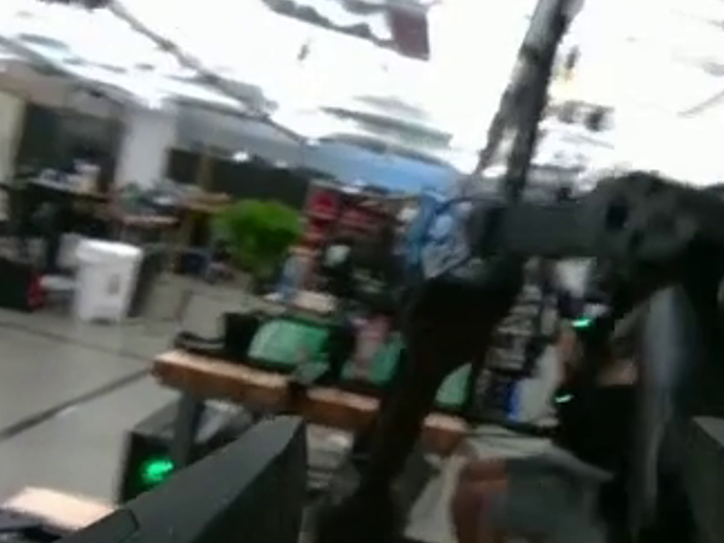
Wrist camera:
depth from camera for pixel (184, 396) Roughly 1.81 metres.
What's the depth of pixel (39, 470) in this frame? Roughly 3.00 metres.
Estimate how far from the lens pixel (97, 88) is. Roughly 5.63 metres.
